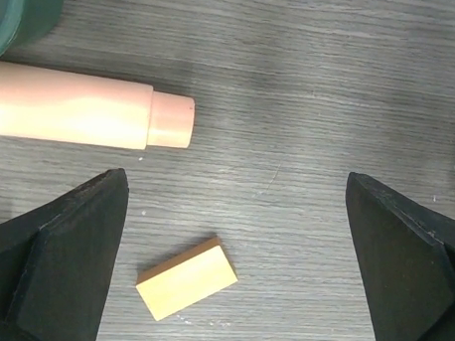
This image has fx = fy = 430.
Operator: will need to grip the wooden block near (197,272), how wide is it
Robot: 2.7 cm.
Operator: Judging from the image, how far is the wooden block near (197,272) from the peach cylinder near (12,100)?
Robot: 12.6 cm.
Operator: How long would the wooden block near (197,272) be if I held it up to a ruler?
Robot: 4.9 cm.
